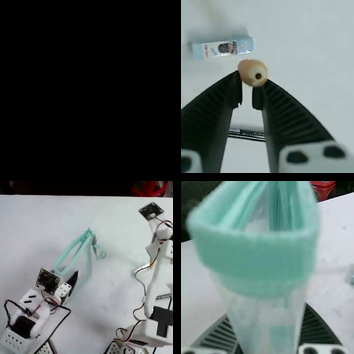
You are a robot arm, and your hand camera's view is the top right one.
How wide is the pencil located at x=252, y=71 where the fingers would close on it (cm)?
Approximately 1.6 cm

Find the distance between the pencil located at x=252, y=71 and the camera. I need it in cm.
Approximately 12.7 cm

